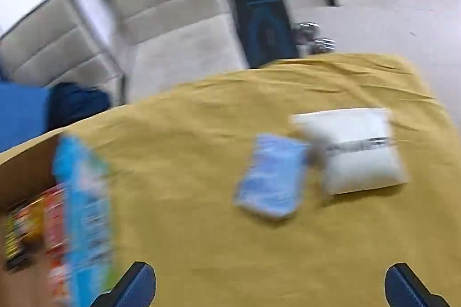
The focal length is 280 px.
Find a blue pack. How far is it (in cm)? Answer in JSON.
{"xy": [271, 177], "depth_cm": 31.9}
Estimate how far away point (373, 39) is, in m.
1.40
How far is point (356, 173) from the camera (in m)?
0.30
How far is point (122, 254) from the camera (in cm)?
33.0
